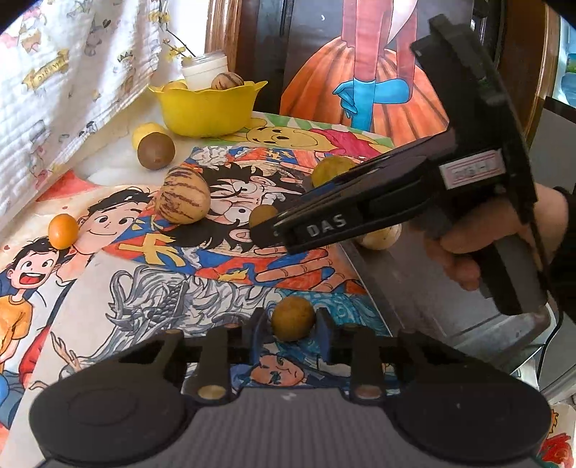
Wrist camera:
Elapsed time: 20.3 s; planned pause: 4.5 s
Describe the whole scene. Several round fruit-like items are spread over a table with a bright cartoon-patterned covering, and a yellow container stands at the back. A wide dark grey dish is on the right, where a person's hand holds a black device over the table. White patterned material hangs at the left, and a black gripper fills the bottom of the view.
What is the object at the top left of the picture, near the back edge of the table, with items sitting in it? A yellow bowl
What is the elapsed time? 20.3 s
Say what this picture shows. A black gripper reaches toward a small round brownish-yellow fruit on a table covered with a colourful cartoon-print cloth.
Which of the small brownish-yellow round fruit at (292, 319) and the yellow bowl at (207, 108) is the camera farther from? The yellow bowl is deeper.
